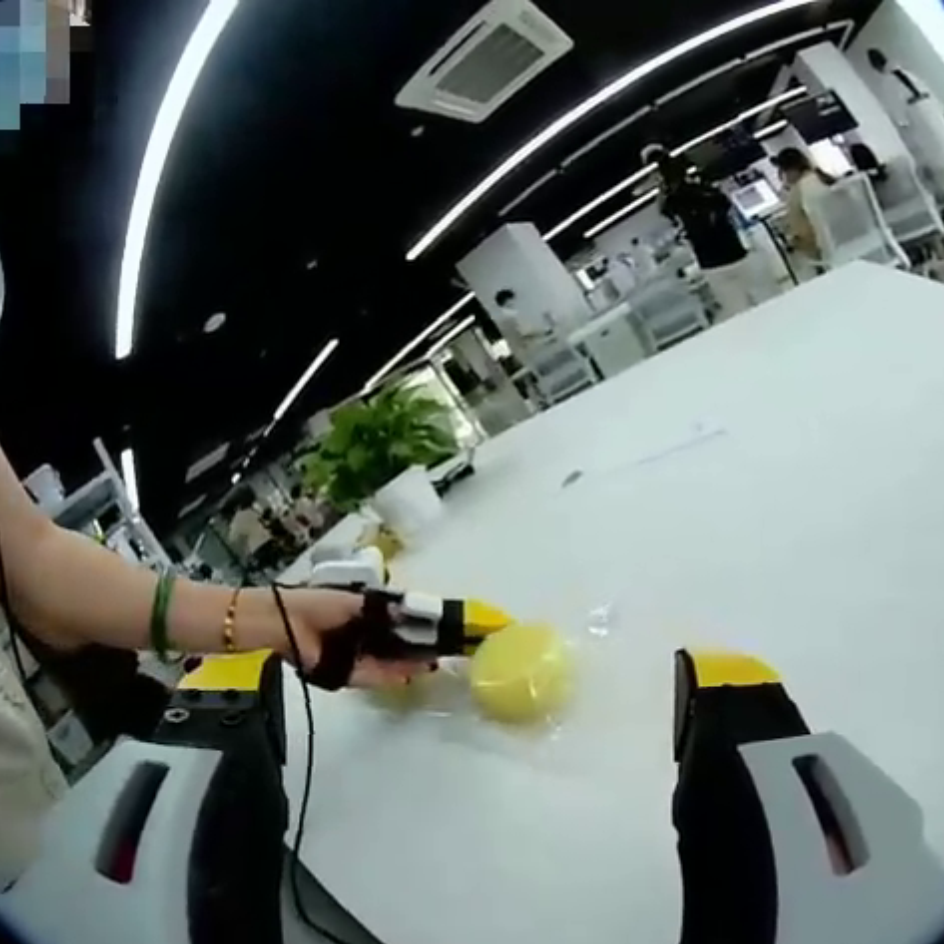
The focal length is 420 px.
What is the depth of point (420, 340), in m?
5.70
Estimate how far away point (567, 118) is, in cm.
281.6
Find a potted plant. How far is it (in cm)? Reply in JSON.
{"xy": [380, 448], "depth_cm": 89.3}
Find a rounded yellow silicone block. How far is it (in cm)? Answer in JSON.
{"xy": [521, 667], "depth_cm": 26.7}
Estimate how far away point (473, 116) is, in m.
2.14
